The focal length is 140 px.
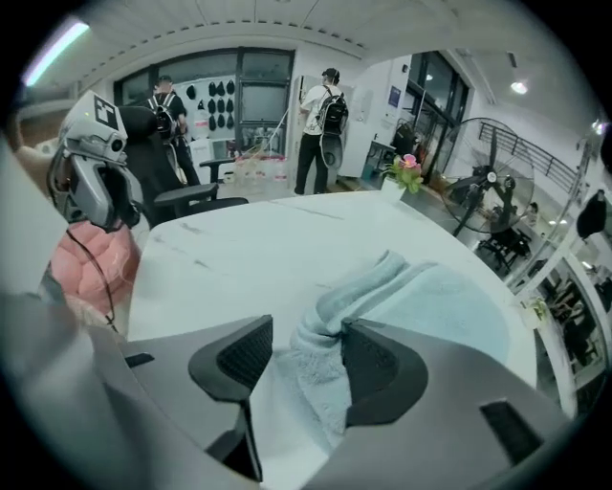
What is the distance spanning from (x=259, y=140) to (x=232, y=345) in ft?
10.538

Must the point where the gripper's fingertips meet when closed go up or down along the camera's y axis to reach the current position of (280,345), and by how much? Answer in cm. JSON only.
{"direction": "down", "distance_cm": 3.2}

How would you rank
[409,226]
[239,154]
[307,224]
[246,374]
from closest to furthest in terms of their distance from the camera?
1. [246,374]
2. [307,224]
3. [409,226]
4. [239,154]

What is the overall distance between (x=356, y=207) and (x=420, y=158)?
458.7cm

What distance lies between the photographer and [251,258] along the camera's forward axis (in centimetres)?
17.8

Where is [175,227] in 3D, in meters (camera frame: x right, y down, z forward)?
(-0.229, -0.036, 0.199)

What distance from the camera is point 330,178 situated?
2496 millimetres

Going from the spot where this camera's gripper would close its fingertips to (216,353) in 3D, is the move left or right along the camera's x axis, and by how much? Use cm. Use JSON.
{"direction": "left", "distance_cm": 3.3}

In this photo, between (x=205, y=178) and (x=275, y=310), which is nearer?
(x=275, y=310)

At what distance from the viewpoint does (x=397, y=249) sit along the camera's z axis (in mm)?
237

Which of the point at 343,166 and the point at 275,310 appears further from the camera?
the point at 343,166

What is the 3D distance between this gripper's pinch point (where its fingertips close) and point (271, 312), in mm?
40

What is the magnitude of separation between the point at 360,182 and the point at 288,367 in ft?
9.976

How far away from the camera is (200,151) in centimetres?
169.7

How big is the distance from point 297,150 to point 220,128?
158.3cm

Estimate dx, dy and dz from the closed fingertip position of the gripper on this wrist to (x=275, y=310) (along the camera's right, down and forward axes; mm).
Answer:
(-24, 9, 28)

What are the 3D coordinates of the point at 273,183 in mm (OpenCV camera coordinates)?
(-606, -1152, 2419)

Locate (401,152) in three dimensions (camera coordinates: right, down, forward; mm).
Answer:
(2206, -2225, 2661)

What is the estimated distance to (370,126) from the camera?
2.149 meters

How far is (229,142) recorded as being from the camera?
7.132ft

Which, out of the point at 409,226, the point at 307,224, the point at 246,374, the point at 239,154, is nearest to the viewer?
the point at 246,374

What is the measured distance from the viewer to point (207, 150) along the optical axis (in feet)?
5.694

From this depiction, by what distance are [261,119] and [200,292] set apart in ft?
10.483

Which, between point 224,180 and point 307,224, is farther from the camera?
point 224,180

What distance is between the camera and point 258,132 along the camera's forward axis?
222.5 cm

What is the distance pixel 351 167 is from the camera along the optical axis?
8.134ft

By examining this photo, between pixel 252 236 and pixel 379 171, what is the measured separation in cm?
381.9
